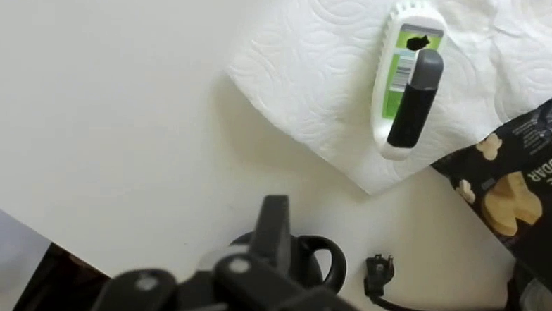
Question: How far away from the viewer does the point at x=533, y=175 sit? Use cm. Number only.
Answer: 35.6

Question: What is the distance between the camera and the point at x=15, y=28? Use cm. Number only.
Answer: 39.1

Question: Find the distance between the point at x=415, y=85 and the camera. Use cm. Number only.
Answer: 31.1

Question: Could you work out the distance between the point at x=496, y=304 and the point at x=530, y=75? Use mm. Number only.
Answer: 292

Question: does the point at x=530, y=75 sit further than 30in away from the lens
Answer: No.

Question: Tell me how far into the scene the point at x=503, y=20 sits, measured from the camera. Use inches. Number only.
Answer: 13.3

